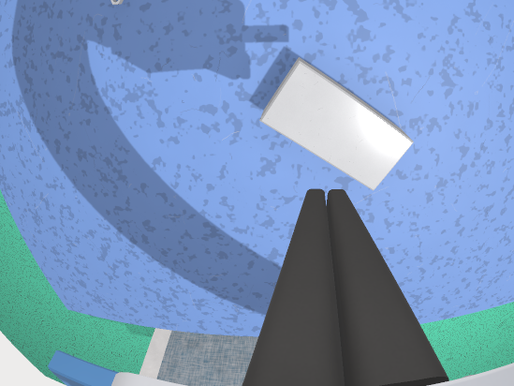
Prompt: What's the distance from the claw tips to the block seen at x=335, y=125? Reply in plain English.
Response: 3.9 in away.

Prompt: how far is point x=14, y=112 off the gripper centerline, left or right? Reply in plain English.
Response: It comes to 12.4 in to the left.

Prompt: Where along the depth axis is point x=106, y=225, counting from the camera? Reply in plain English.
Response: Maybe 10.7 in.

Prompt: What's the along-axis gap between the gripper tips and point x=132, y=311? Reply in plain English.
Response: 4.7 in ahead.

